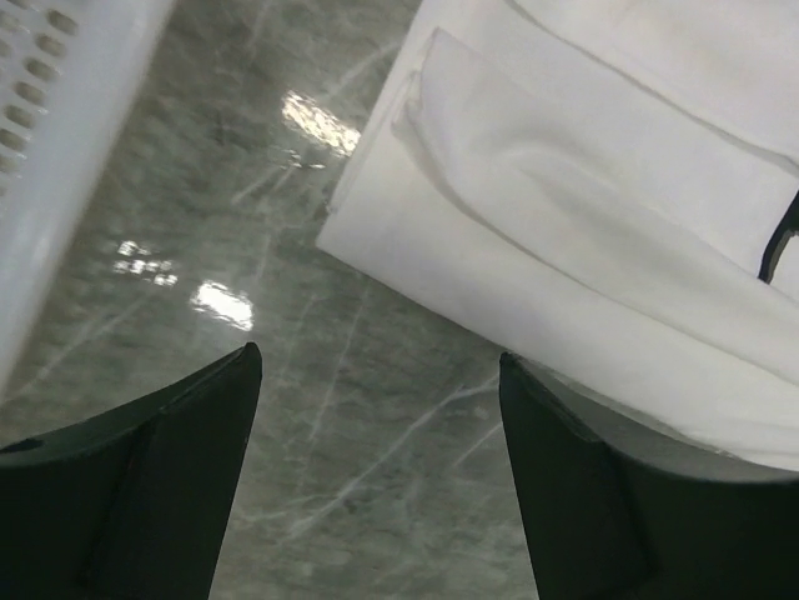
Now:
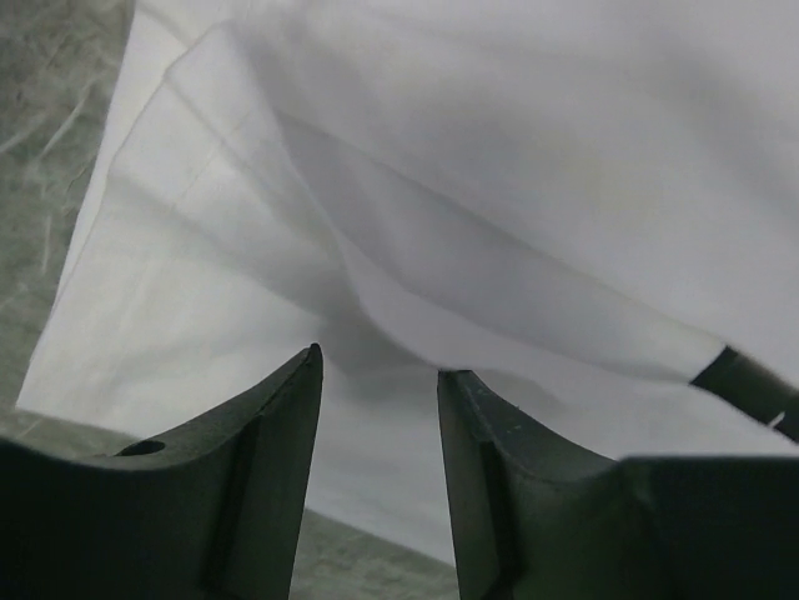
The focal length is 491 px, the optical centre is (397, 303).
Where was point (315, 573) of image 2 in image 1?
[451, 550]
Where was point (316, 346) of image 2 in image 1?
on the gripper
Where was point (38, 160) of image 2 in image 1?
[268, 197]
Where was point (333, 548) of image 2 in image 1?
[467, 516]
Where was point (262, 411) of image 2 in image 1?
on the gripper
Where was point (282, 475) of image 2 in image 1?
on the gripper
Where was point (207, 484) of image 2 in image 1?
on the gripper
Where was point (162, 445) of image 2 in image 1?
on the gripper
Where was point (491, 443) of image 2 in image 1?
on the gripper
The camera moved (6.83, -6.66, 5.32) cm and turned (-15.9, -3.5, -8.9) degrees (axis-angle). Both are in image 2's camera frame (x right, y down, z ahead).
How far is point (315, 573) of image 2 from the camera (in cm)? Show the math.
In image 1: (451, 550)
Lens distortion: small
With the camera's turn undone = (451, 550) rotated by (15.9, 3.5, 8.9) degrees = (450, 405)
Shift in y = 405 - 573 = -168 px
Pixels from centre = 405 - 303 = 102 px
Depth = (focal length × move down - pixels from centre × move ahead) / shift = (491 × (-6.66) - 102 × 5.32) / (-168) = (-3270.06 - 542.64) / (-168) = -3812.7 / (-168) = 22.7 cm
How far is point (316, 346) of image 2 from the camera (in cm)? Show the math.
In image 1: it moves with the camera, so can't triangulate
Estimated depth ≈ 15.3 cm
